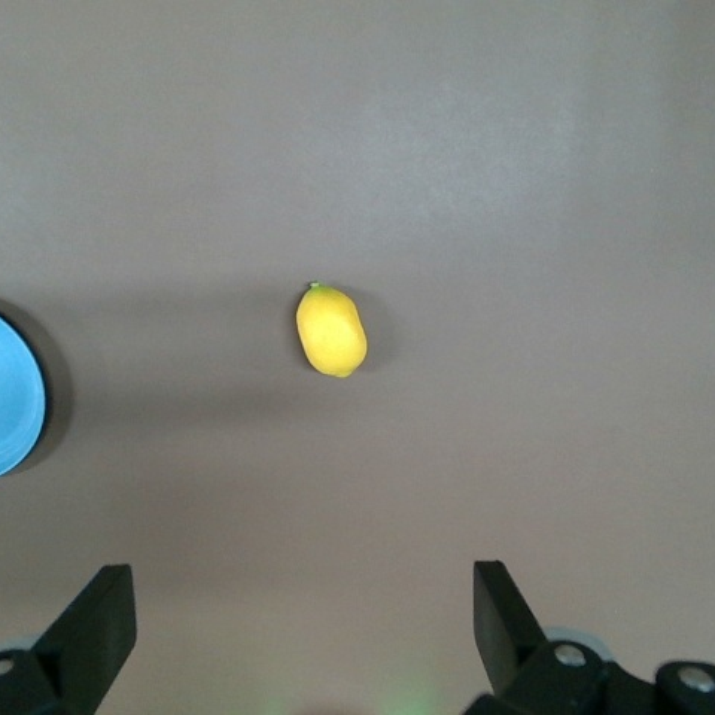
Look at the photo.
Fingers up or down in cam image for the lemon at pixel (x=331, y=331): up
the lemon at pixel (x=331, y=331) approach depth from the fingertips: 37 cm
